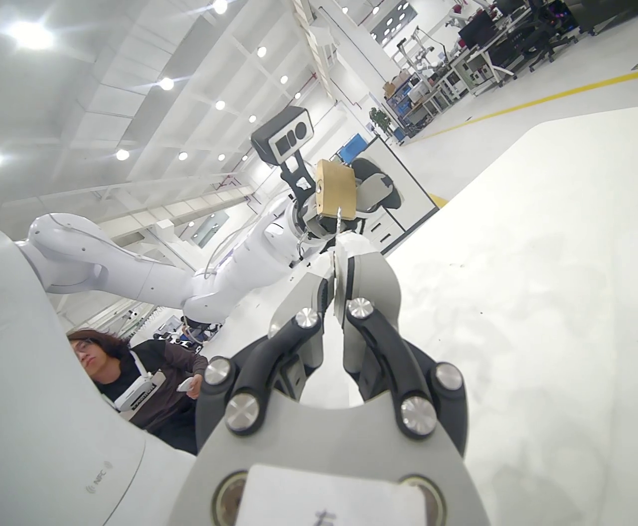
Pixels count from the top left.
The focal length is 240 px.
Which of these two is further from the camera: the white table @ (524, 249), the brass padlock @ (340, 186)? The white table is the farther one.
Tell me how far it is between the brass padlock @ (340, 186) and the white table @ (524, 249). I get 0.25 meters.
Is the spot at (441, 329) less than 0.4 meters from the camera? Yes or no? Yes
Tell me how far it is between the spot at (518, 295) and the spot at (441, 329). Around 0.10 meters, point to point.
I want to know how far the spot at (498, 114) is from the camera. Approximately 3.06 meters.
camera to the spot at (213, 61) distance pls The spot at (213, 61) sits about 4.00 meters away.
